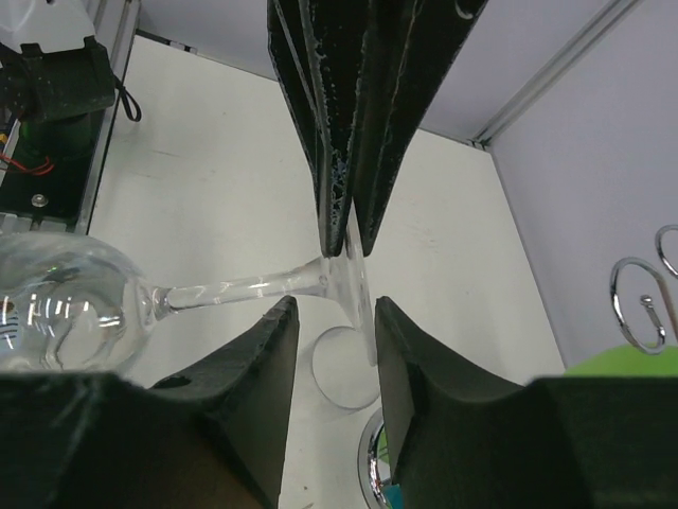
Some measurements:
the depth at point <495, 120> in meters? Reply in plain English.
Point <495, 120> sits about 0.909 m away.
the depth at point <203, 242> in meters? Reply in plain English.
Point <203, 242> sits about 0.486 m away.
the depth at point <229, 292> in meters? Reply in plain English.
Point <229, 292> sits about 0.153 m away.
